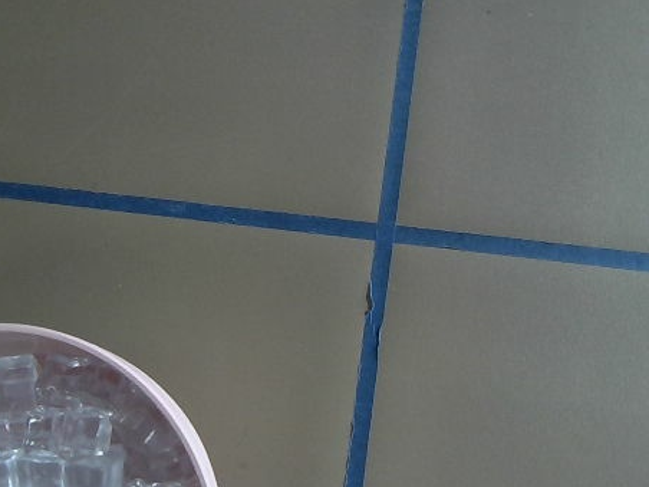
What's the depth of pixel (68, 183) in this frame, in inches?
15.5 in
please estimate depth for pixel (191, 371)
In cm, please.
37.7 cm
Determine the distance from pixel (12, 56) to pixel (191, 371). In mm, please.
221 mm
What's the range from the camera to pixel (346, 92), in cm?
38.7 cm
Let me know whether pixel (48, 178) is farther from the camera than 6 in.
yes
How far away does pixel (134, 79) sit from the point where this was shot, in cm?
39.7 cm
